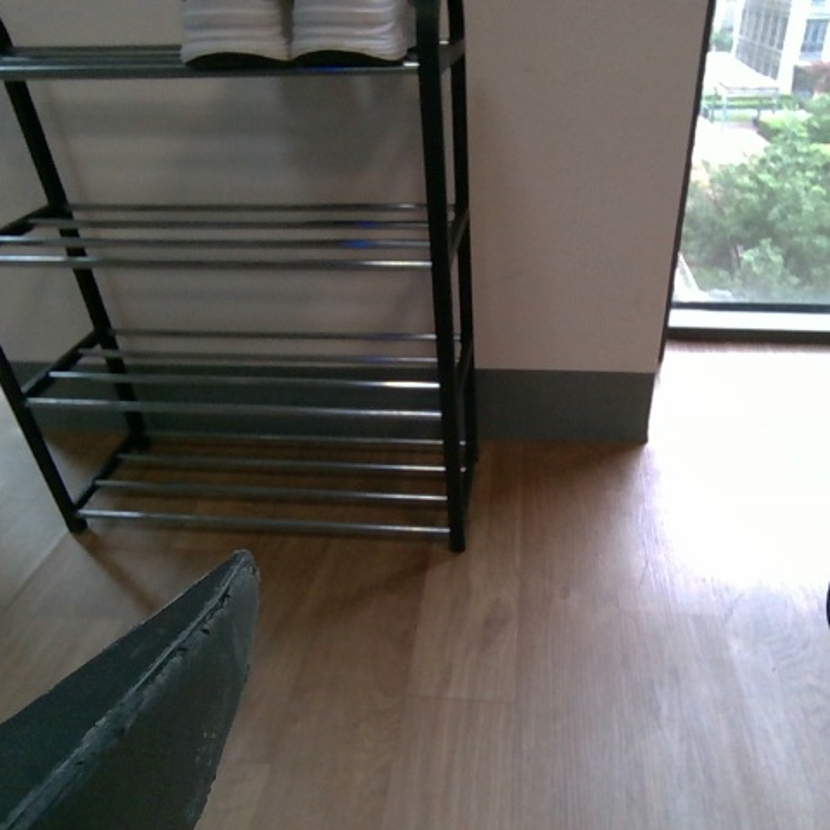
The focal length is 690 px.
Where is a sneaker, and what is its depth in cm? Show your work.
Position in the image: (229, 33)
Edges: (184, 33), (286, 33)
Size in the image = 286 - 184 = 102 px
True size ≈ 8.1 cm
Distance = focal length * true size / size in the image = 690 * 8.1 / 102 = 54.8 cm
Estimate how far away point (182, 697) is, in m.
0.077
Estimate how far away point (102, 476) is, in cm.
90.4
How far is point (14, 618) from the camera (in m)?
0.739
